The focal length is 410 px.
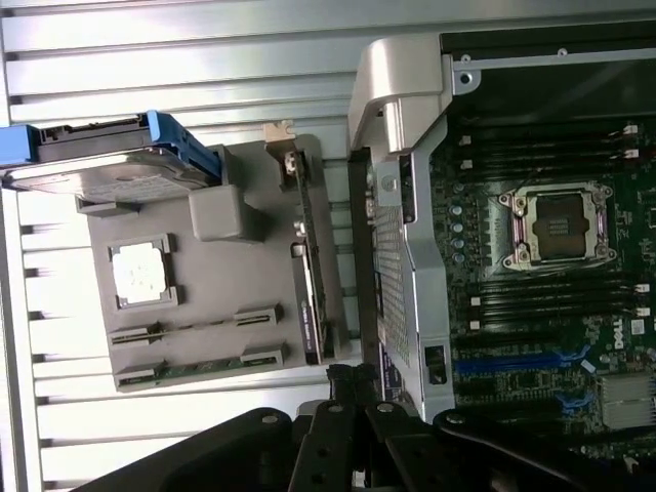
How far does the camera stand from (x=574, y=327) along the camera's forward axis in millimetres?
361

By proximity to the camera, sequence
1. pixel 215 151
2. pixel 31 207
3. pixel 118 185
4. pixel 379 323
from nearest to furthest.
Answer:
pixel 118 185 < pixel 215 151 < pixel 379 323 < pixel 31 207

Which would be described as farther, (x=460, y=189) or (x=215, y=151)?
(x=460, y=189)

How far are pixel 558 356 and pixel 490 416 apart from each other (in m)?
0.08

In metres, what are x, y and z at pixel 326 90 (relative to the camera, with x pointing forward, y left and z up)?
(0.374, 0.000, 0.149)

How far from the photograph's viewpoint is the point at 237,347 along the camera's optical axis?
361 mm

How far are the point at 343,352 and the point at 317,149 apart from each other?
0.615ft

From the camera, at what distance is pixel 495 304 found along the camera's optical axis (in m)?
0.36

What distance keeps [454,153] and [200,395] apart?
1.045 feet

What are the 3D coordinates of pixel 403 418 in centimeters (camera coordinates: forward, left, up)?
(10.4, -2.0, -4.3)

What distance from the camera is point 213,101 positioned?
374 mm

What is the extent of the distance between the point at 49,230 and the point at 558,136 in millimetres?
470

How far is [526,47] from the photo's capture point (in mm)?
208

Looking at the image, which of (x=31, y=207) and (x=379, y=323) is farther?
(x=31, y=207)

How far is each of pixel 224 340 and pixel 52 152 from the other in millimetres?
205

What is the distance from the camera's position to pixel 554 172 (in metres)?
0.36

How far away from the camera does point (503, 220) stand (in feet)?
1.18

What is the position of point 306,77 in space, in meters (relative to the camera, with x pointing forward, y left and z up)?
(0.374, 0.019, 0.161)

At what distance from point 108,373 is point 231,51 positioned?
12.64 inches

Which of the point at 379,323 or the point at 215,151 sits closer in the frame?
the point at 215,151

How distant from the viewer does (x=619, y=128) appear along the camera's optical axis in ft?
1.16

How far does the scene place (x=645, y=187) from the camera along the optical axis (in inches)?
14.17

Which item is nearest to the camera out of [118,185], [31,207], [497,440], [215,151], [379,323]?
[497,440]
